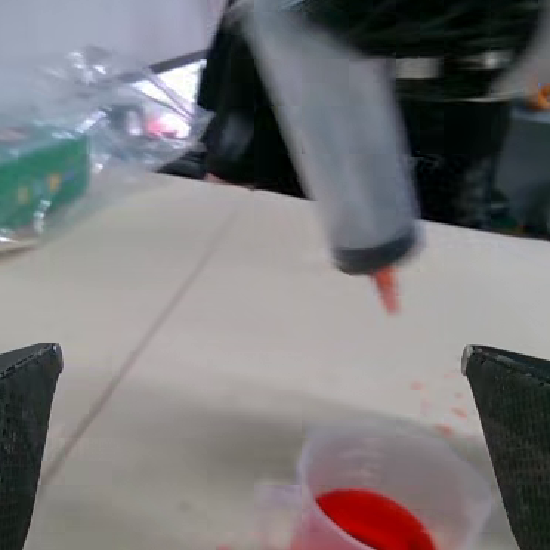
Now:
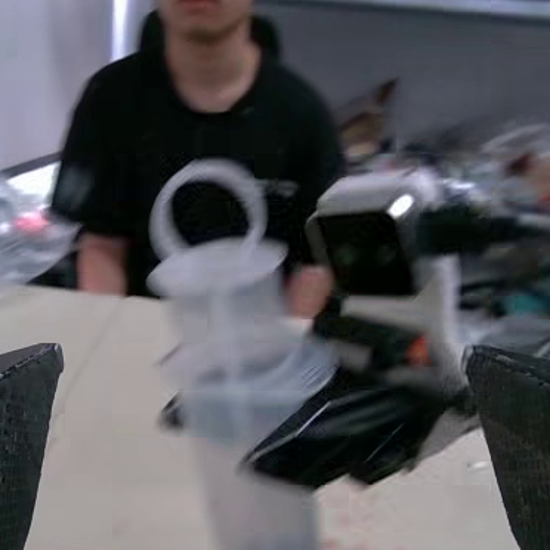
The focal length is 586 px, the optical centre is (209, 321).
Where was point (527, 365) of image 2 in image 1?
on the gripper
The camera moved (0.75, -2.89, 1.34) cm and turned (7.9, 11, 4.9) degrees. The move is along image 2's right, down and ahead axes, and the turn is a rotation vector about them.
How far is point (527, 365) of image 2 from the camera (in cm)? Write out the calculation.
Same point in image 1: it moves with the camera, so can't triangulate
Depth by eye ≈ 8.6 cm
